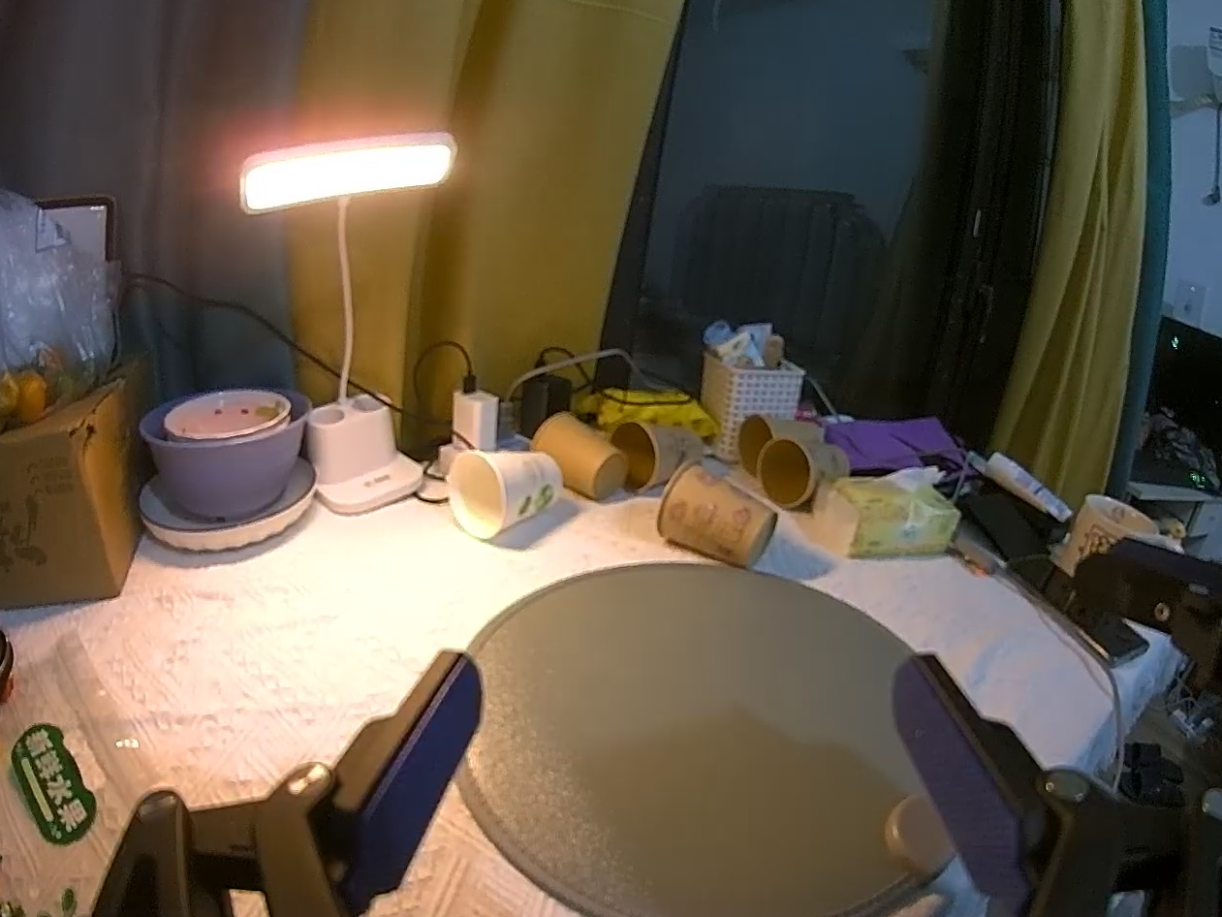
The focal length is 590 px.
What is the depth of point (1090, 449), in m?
1.05
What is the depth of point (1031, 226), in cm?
100.9
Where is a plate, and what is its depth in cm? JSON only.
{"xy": [182, 531], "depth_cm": 34.0}
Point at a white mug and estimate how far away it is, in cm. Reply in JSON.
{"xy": [494, 488], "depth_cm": 45.9}
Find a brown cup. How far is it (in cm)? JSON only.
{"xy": [705, 514], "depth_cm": 48.1}
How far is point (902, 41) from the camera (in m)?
0.91
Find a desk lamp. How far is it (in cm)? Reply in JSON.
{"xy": [360, 470], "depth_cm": 50.6}
